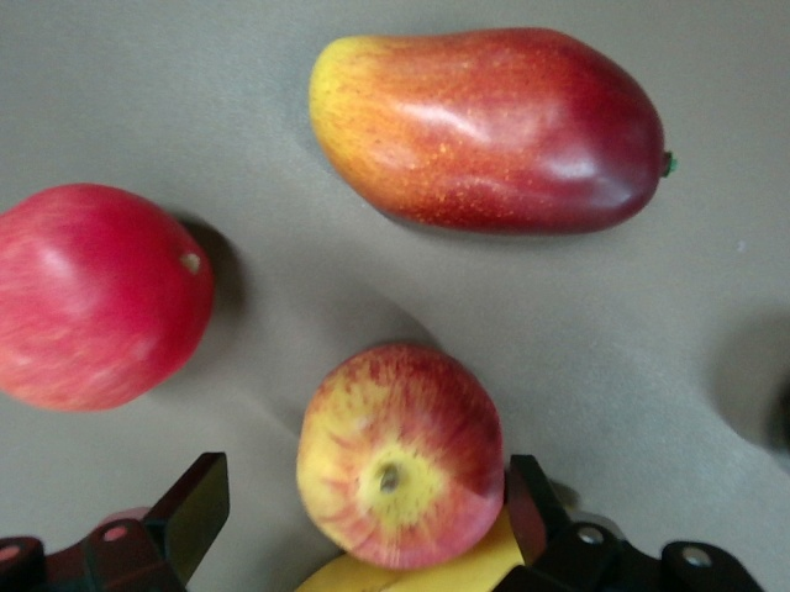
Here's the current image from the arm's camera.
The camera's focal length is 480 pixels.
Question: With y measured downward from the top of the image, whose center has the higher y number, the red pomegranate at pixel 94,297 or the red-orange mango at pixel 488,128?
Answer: The red pomegranate

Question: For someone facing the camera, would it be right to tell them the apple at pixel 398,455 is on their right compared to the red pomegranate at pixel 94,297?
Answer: No

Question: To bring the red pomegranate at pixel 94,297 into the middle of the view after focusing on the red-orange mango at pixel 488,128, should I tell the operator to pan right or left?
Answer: Left

